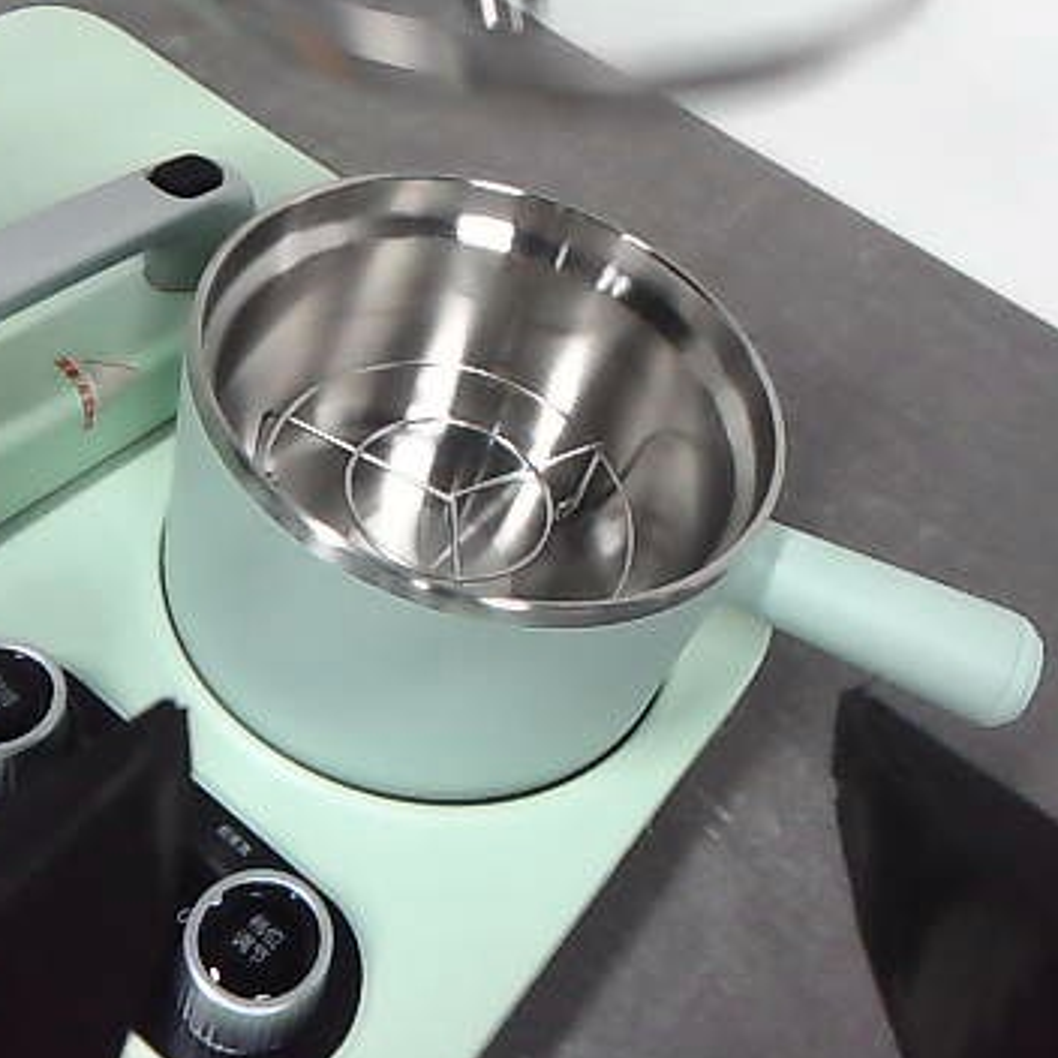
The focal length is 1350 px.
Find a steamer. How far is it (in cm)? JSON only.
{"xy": [431, 635], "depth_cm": 30.1}
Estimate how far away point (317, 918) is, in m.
0.304
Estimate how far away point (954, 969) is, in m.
0.096
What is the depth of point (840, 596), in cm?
35.5
